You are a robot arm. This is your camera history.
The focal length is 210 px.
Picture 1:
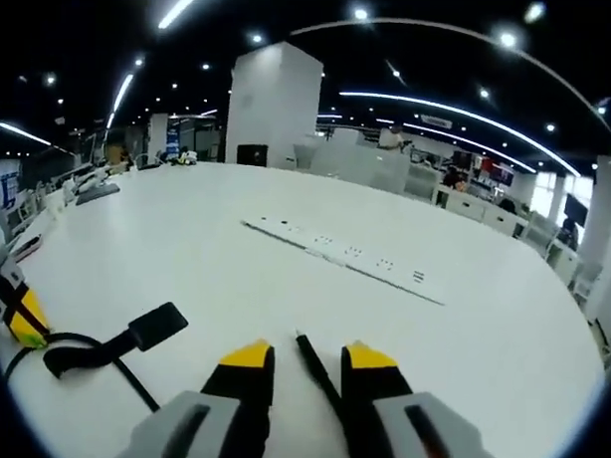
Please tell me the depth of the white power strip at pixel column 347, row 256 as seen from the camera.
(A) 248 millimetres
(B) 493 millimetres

A

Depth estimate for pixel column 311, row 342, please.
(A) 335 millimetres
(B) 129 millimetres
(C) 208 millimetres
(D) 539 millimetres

B

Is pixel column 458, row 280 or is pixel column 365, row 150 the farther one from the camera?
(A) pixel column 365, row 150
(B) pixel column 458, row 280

A

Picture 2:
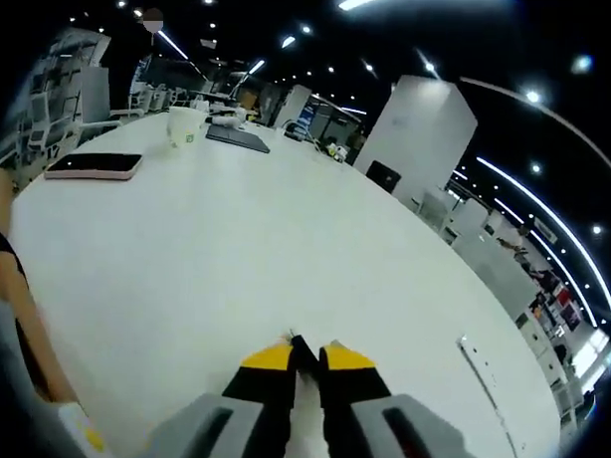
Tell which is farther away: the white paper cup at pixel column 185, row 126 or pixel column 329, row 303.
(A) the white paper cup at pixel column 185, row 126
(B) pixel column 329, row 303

A

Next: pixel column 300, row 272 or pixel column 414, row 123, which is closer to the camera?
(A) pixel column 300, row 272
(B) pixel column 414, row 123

A

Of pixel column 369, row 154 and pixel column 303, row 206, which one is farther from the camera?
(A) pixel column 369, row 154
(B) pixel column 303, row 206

A

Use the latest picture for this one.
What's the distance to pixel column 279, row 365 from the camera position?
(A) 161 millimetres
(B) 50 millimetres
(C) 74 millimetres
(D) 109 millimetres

C

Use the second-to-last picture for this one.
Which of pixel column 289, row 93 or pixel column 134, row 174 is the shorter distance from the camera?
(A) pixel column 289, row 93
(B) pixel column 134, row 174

B

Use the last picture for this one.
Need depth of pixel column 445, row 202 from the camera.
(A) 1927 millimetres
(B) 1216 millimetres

A

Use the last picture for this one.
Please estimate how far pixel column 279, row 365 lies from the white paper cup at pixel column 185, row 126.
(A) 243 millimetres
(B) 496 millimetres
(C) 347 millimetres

C

